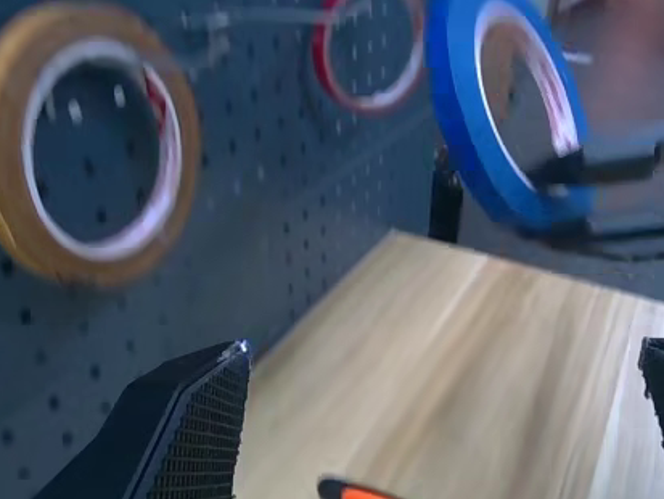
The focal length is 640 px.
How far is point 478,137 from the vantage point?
0.227 metres

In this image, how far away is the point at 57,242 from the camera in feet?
0.789

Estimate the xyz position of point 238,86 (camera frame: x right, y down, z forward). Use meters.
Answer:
(-0.048, -0.085, 0.348)

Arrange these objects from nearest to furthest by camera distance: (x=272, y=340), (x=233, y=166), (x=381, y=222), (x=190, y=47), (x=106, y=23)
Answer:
(x=106, y=23), (x=190, y=47), (x=233, y=166), (x=272, y=340), (x=381, y=222)

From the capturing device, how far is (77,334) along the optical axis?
0.943 feet

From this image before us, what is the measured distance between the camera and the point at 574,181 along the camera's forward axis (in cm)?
24.4

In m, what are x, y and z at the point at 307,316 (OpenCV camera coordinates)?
(-0.017, 0.050, 0.475)

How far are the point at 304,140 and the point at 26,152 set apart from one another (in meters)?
0.217

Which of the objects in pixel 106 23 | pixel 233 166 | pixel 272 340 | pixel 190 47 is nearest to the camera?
pixel 106 23

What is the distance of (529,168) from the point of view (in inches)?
9.78

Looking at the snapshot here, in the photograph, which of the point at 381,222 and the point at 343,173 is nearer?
the point at 343,173

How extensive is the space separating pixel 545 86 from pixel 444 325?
0.224m

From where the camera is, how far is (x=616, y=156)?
238 mm

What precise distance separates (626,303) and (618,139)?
294 millimetres

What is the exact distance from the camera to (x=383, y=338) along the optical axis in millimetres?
453

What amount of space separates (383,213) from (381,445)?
24.6 cm

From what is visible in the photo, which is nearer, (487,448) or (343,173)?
(487,448)

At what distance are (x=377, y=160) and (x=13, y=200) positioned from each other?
342 mm

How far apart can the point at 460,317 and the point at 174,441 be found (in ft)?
1.383

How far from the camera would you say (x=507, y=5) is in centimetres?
26.4

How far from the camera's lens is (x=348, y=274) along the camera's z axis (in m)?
0.526

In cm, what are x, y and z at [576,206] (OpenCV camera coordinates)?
(9.9, -1.7, 25.0)

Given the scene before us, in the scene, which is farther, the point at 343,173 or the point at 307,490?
the point at 343,173
